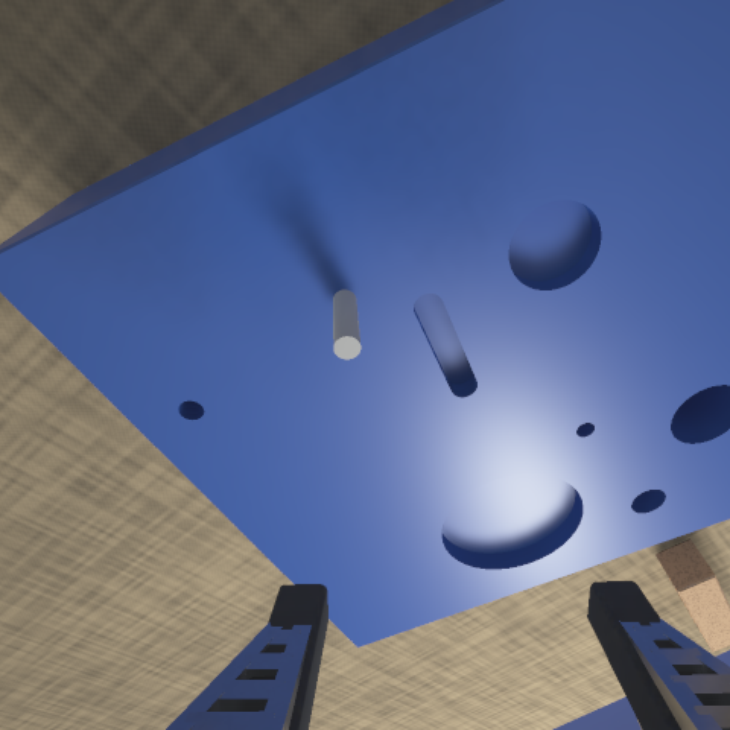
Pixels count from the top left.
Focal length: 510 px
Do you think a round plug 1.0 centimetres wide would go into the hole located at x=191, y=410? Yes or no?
No.

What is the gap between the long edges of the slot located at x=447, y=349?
0.6 centimetres.

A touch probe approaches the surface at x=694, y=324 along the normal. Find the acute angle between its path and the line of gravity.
0 deg.

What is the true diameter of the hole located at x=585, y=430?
0.5 centimetres.

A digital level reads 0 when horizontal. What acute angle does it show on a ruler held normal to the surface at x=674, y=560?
0 deg.

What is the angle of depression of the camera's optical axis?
56 deg.

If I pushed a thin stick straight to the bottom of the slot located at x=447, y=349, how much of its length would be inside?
0.5 centimetres.

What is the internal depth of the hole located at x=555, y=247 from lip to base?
0.5 centimetres.

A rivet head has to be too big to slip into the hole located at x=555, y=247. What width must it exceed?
1.9 centimetres.

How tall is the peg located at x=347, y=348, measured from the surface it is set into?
1.8 centimetres.

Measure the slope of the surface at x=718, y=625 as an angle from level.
0 deg.

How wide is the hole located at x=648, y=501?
1.0 centimetres.

